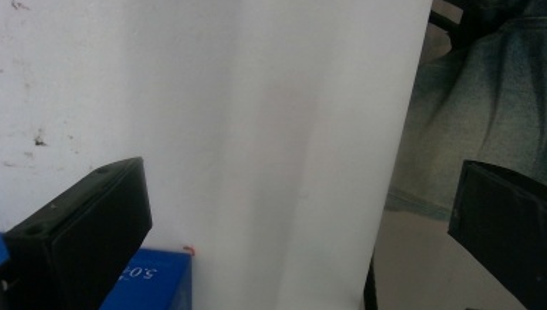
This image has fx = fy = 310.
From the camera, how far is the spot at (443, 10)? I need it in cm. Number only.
64.4
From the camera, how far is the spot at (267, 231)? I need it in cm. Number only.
23.7
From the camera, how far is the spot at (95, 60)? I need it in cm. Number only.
20.1
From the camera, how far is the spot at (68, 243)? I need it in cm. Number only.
6.0
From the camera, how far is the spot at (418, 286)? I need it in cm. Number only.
104.2
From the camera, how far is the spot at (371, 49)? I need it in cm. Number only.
19.8
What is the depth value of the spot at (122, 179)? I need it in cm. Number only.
7.9
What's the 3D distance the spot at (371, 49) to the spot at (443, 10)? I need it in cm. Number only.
58.1
